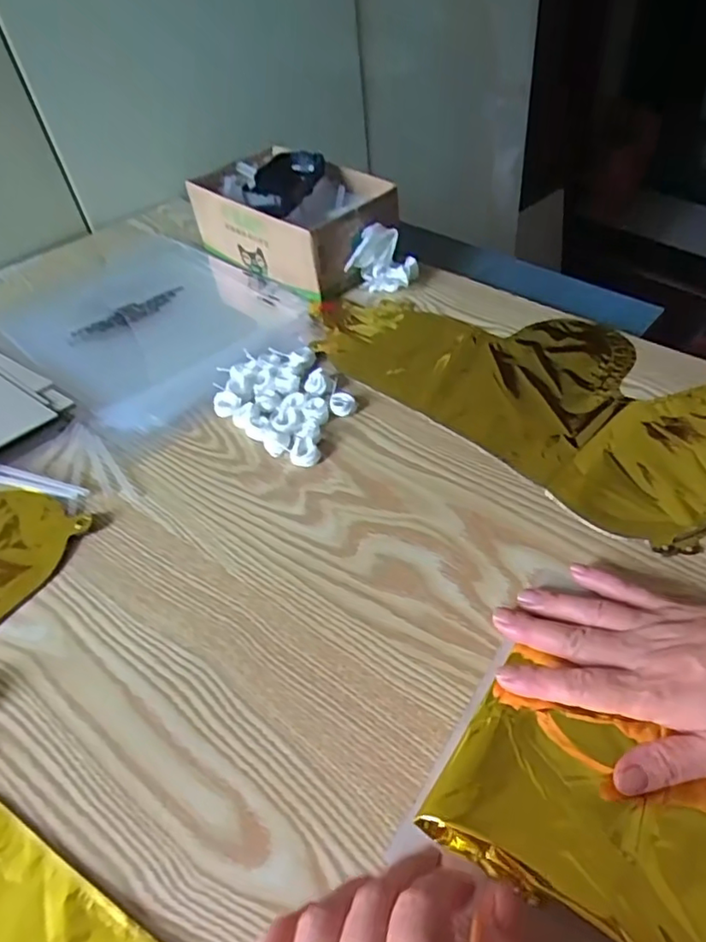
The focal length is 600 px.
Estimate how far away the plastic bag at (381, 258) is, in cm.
58.8
